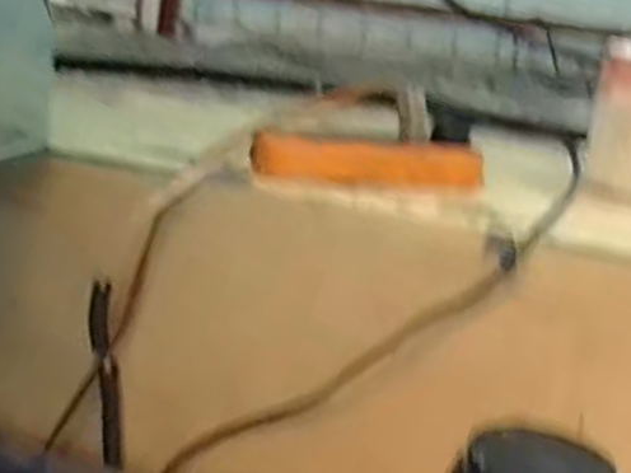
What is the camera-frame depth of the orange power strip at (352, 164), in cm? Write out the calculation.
Edges: (249, 155), (483, 171)
Actual size across the line of sight ≈ 19.2 cm
Apparent size = √((483 - 249)² + (171 - 155)²) = 235 px
Focal length ≈ 890 px
Depth = focal length × actual size / apparent size = 890 × 19.2 / 235 = 72.7 cm
